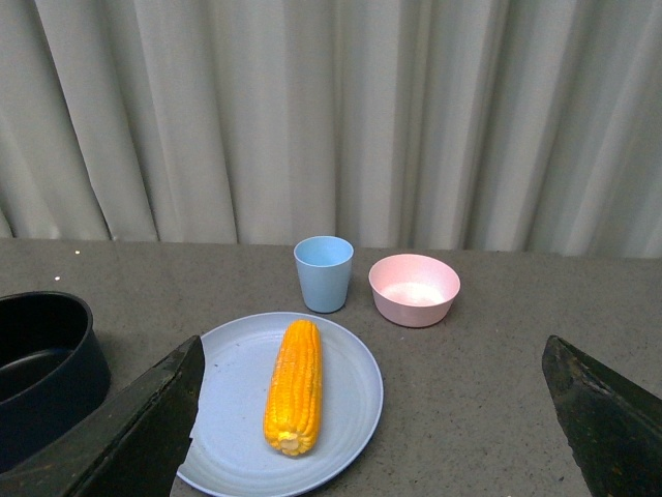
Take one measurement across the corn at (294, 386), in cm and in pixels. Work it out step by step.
True size: about 4.9 cm
Opposite edges: (270, 385), (321, 389)
Size in pixels = sqrt((321 - 270)^2 + (389 - 385)^2) = 51 px
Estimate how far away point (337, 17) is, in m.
0.557
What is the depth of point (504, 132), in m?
0.629
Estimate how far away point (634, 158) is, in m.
0.626
